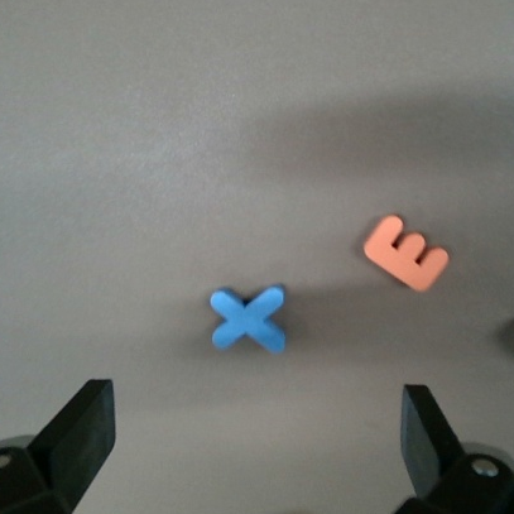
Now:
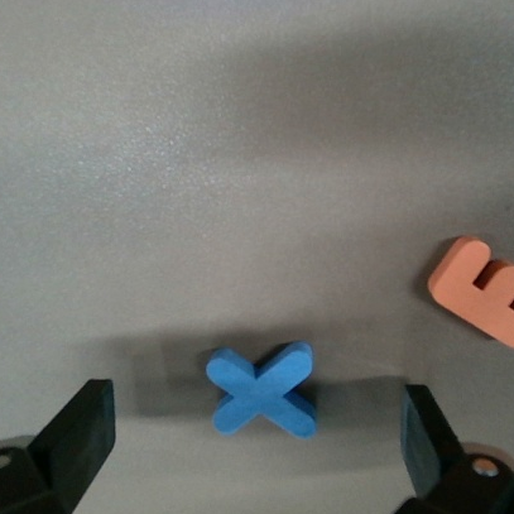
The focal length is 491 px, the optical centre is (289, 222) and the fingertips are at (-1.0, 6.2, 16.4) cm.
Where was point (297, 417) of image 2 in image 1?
[271, 334]
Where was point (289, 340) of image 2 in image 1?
[269, 283]
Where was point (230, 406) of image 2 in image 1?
[225, 328]
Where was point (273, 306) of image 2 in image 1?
[257, 261]
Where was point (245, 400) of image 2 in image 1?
[236, 324]
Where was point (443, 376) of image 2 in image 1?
[371, 309]
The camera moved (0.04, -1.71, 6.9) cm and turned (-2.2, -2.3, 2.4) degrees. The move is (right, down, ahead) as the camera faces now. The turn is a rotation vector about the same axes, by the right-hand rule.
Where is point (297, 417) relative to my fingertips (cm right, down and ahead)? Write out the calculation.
Same point in image 1: (271, 334)
Lens distortion: small
Without the rotation = (271, 334) rotated by (2.2, 2.3, -2.4) degrees = (295, 315)
Disparity in y = 315 - 417 = -102 px
Pixels from centre = 315 - 222 = 93 px
Depth = (focal length × move down - pixels from centre × move ahead) / disparity = (491 × (-1.71) - 93 × 6.9) / (-102) = (-839.61 - 641.7) / (-102) = -1481.31 / (-102) = 14.5 cm
Right of the camera = (x - centre x) × depth / focal length = (297 - 289) × 14.5 / 491 = 0.2 cm
Down from the camera = (y - centre y) × depth / focal length = (417 - 222) × 14.5 / 491 = 5.8 cm
From the fingertips = (right, down, depth) - fingertips = (0.2, 5.8, 14.5) - (-1.0, 6.2, 16.4) = (1.2, -0.4, -1.9) cm
Would closing now pinch that exact spot? yes
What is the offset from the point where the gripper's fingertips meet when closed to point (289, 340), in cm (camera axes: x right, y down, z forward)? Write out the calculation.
Same point in image 1: (269, 283)
Lens distortion: small
Without the rotation = (269, 283) rotated by (2.2, 2.3, -2.4) degrees = (291, 264)
Disparity in y = 264 - 340 = -76 px
Pixels from centre = 264 - 222 = 42 px
Depth = (focal length × move down - pixels from centre × move ahead) / disparity = (491 × (-1.71) - 42 × 6.9) / (-76) = (-839.61 - 289.8) / (-76) = -1129.41 / (-76) = 14.9 cm
Right of the camera = (x - centre x) × depth / focal length = (289 - 289) × 14.9 / 491 = 0.0 cm
Down from the camera = (y - centre y) × depth / focal length = (340 - 222) × 14.9 / 491 = 3.6 cm
From the fingertips = (right, down, depth) - fingertips = (0.0, 3.6, 14.9) - (-1.0, 6.2, 16.4) = (1.0, -2.6, -1.5) cm
Would closing now pinch that exact spot? no
